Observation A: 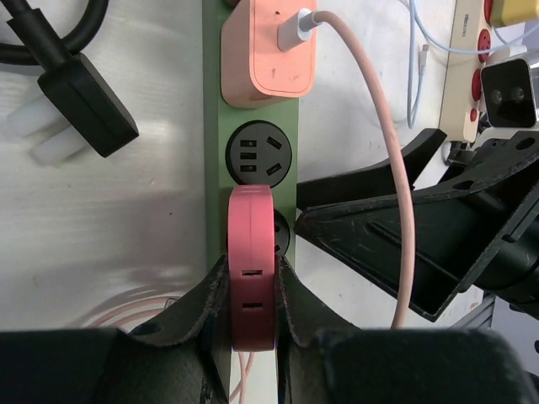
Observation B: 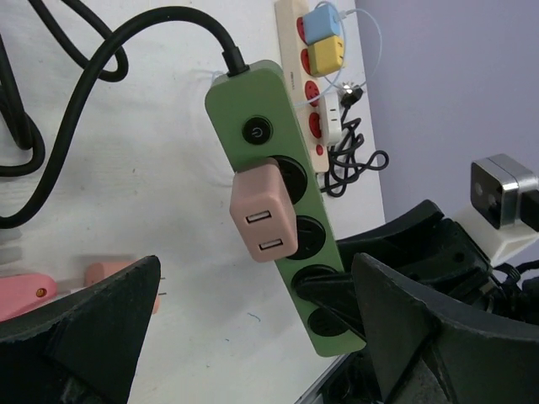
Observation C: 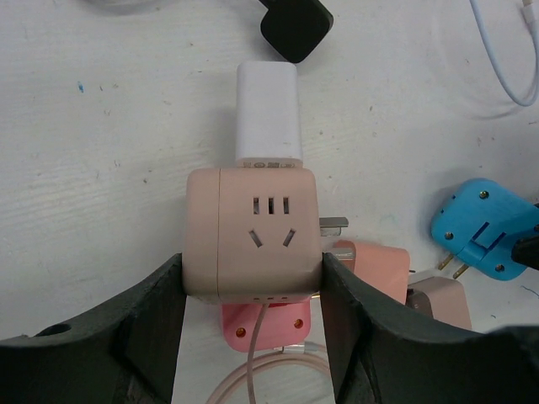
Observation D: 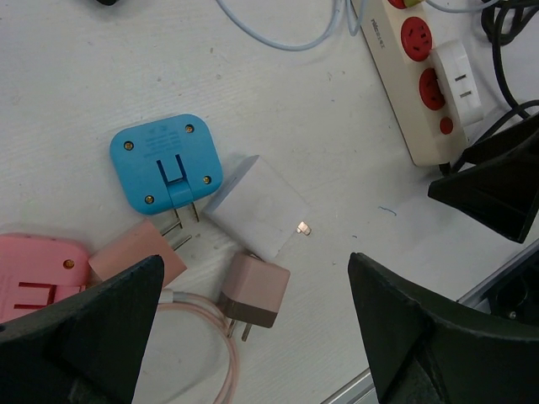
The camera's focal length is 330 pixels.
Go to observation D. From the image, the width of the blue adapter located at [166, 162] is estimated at 6.4 cm.
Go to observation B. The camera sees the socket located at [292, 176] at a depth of 19.8 cm.
